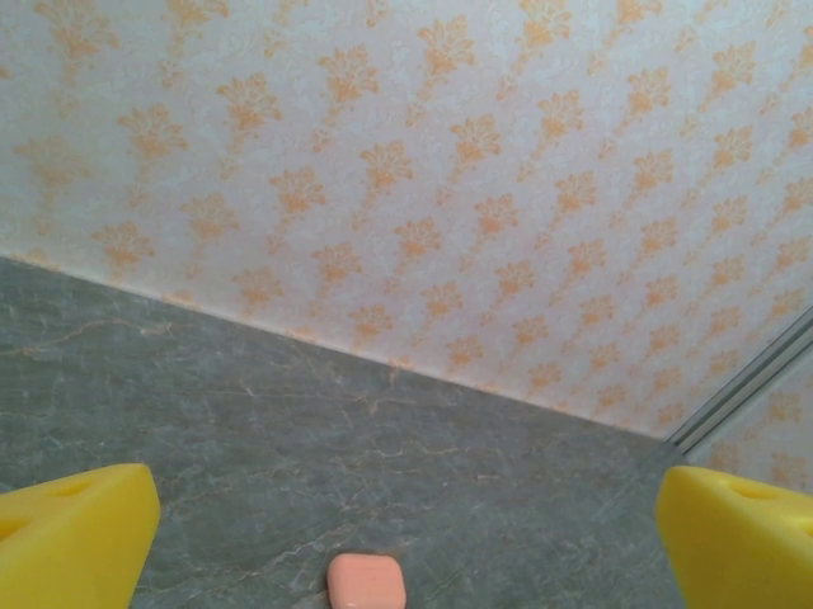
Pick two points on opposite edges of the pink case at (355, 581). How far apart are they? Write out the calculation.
Real span ≈ 5.9 cm
Endpoints: (327, 581), (403, 581)
Apparent span = 403 - 327 = 76 px
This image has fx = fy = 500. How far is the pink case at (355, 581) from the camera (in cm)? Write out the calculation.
Distance from the camera = focal length × real span / apparent span = 500 × 5.9 / 76 = 38.8 cm
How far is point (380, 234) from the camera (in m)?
0.56
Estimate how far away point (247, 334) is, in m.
0.55
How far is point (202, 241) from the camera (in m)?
0.53
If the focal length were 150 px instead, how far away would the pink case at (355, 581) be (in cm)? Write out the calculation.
Distance from the camera = focal length × real span / apparent span = 150 × 5.9 / 76 = 11.6 cm
